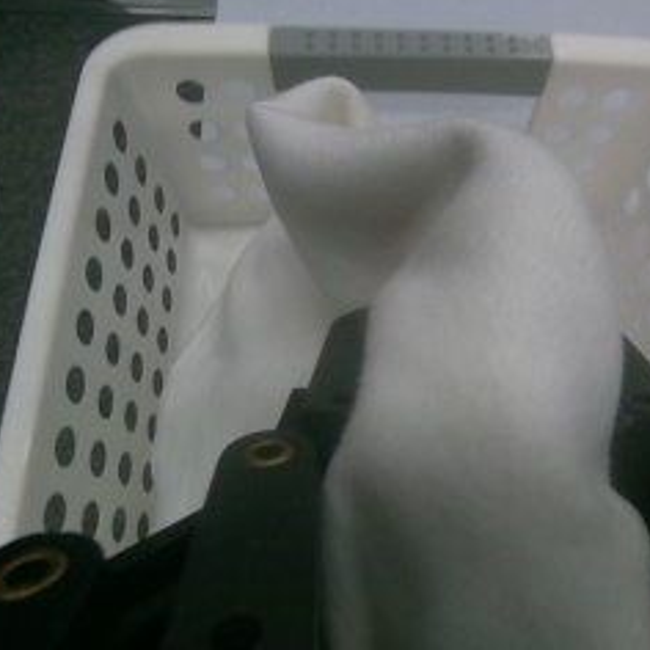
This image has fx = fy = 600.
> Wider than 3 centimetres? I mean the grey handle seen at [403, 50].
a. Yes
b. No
b. No
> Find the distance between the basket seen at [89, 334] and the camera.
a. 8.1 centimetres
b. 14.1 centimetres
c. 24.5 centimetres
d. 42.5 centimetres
b. 14.1 centimetres
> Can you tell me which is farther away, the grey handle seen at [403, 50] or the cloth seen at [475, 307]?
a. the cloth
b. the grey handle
b. the grey handle
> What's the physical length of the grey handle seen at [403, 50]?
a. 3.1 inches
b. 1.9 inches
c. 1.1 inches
a. 3.1 inches
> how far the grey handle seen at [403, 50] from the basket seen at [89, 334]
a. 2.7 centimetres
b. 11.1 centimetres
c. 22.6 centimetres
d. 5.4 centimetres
b. 11.1 centimetres
